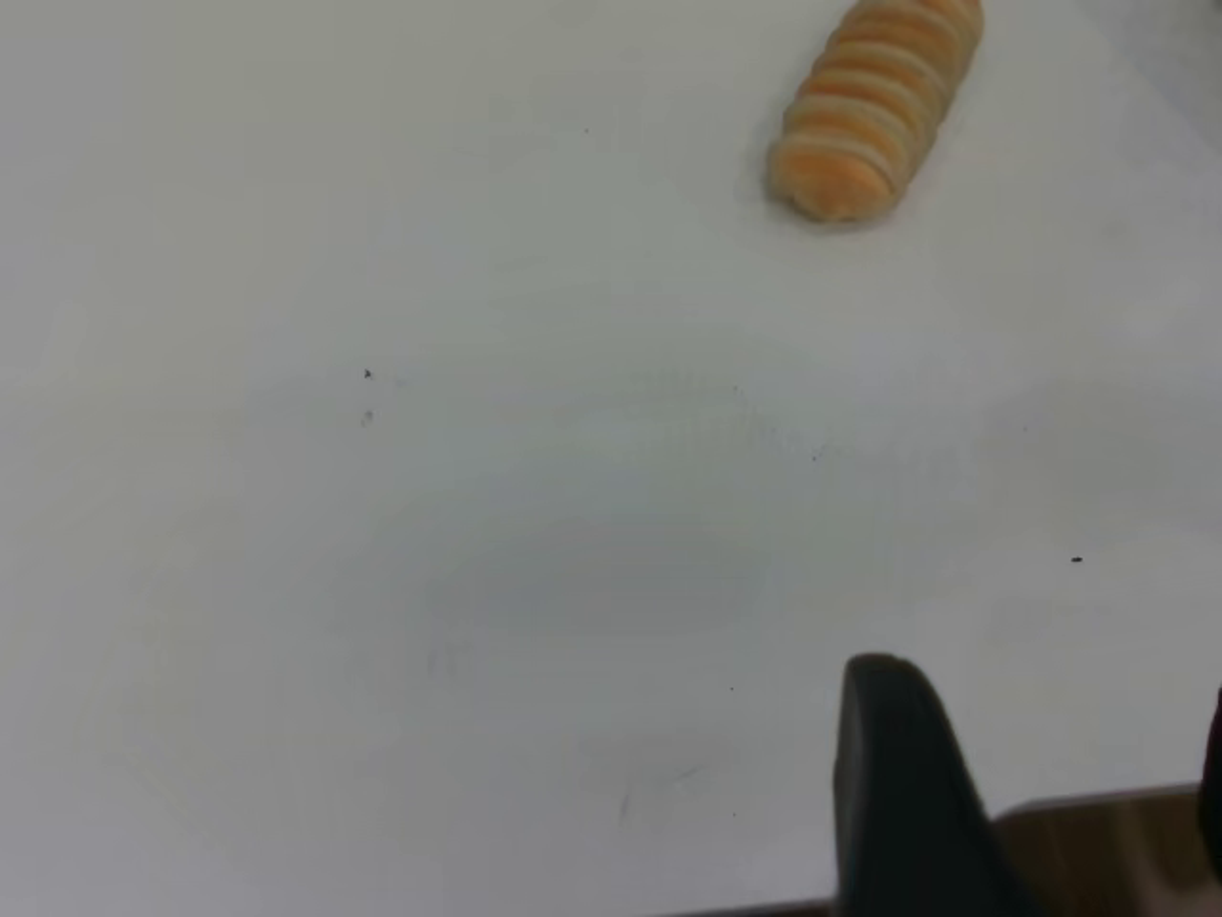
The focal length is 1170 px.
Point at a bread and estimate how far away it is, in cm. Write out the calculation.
Pixel: (873, 107)
Opposite edges: (812, 69), (938, 132)
Apparent size = sqrt((938 - 812)^2 + (132 - 69)^2) = 141 px
True size ≈ 6.4 cm
Distance from the camera = focal length * true size / apparent size = 1170 * 6.4 / 141 = 53.1 cm
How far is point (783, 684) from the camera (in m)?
0.432
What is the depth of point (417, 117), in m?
0.568
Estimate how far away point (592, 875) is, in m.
0.403
